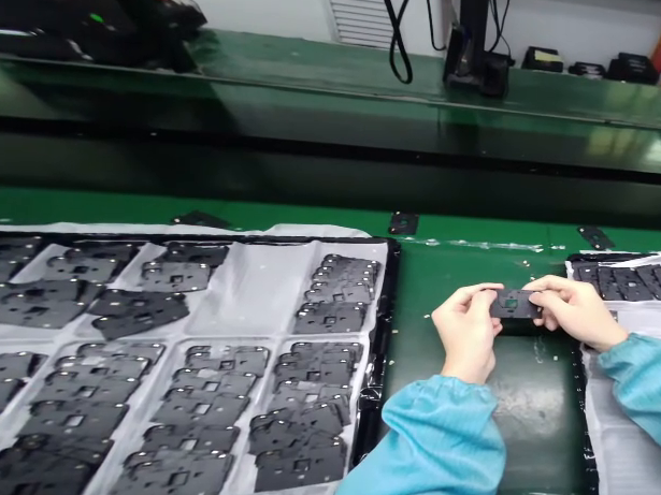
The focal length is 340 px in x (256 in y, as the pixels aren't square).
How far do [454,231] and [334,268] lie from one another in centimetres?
19.4

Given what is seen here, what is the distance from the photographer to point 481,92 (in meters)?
0.931

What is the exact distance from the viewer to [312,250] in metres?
0.529

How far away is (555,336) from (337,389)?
25.6 cm

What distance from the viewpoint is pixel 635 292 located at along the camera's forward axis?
0.311m

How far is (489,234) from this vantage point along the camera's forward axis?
51.4 cm

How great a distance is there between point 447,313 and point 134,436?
30.5cm

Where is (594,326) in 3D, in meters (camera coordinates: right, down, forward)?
(0.232, 0.096, 0.255)

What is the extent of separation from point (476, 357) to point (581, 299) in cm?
13.1

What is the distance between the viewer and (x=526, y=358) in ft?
1.082

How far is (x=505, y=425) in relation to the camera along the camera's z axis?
285mm

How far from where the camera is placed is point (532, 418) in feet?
0.909

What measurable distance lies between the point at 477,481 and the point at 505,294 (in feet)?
0.733

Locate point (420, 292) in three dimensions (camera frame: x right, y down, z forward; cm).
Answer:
(9.7, 7.3, 43.9)

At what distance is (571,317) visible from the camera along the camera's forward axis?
266mm

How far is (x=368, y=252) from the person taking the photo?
50.5 cm

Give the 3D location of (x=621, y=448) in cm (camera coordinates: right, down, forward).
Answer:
(23.7, 24.6, 20.4)

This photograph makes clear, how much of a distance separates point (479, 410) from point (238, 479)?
22.1cm
